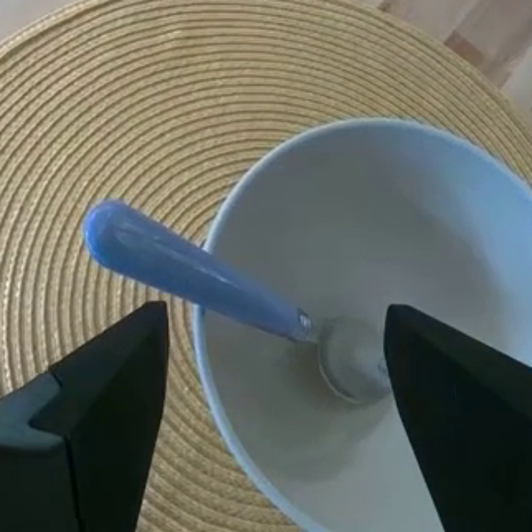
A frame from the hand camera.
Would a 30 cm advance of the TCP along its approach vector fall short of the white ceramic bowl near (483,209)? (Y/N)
N
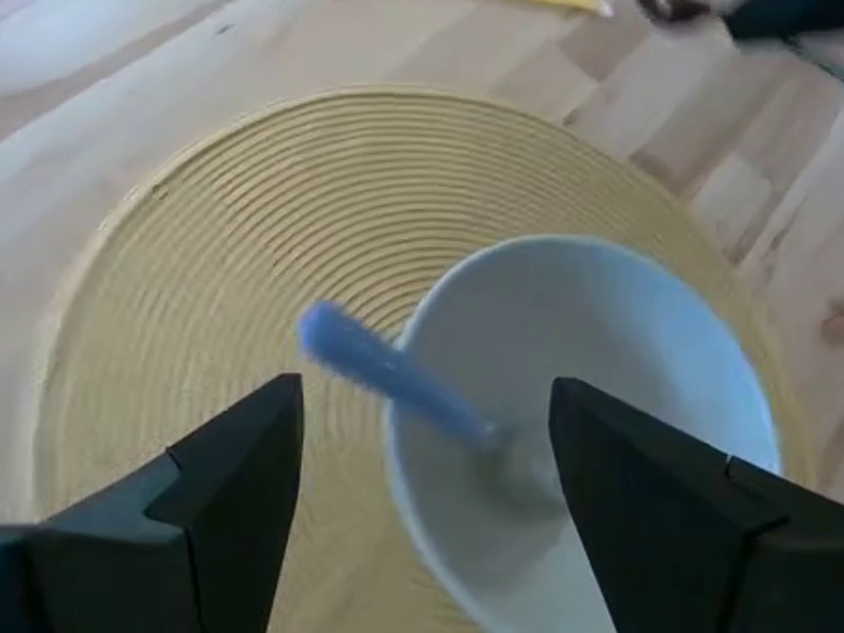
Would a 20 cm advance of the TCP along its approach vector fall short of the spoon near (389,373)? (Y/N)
N
